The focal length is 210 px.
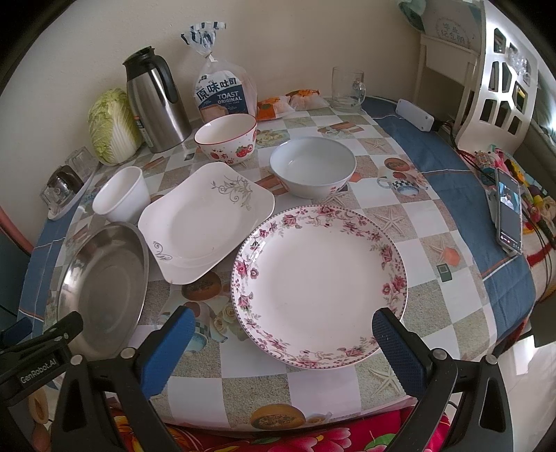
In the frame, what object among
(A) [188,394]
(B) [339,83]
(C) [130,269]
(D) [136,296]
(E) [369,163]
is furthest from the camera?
(B) [339,83]

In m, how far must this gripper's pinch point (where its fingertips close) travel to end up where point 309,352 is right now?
0.085

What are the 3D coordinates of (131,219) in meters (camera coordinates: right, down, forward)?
(-0.256, -0.043, 0.296)

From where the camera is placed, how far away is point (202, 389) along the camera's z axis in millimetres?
173

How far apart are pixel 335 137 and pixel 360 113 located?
0.539 feet

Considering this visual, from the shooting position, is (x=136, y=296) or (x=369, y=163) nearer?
(x=136, y=296)

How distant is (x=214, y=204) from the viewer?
29.9 centimetres

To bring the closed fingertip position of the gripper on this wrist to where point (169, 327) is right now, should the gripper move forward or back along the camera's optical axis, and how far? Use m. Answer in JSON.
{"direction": "back", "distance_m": 0.050}

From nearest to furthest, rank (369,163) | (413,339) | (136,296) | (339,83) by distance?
(413,339)
(136,296)
(369,163)
(339,83)

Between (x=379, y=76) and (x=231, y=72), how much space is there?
17.81 inches

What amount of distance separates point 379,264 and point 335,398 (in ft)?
0.497

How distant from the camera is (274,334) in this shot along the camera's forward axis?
0.632 ft

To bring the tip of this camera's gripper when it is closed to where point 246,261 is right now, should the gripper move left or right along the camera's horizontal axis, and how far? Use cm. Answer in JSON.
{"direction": "left", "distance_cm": 3.9}

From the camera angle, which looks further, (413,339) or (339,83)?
(339,83)

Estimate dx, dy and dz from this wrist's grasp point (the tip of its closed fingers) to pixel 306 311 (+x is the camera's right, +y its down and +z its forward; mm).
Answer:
(24, 31, 81)

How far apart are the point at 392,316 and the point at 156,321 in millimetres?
249

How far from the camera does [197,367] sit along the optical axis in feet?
0.611

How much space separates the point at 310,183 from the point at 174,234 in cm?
20.4

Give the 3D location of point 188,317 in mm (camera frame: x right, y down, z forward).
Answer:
(-46, 36, 94)

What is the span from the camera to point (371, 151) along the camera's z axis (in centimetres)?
34.9

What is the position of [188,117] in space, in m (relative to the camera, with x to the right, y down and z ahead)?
(-0.275, -0.378, 0.507)

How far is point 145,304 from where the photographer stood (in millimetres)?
228

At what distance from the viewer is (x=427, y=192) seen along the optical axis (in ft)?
0.940

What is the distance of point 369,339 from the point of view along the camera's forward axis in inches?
6.93

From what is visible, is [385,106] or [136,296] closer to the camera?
[136,296]

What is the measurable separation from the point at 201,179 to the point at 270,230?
6.29 inches

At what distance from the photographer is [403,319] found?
195 mm
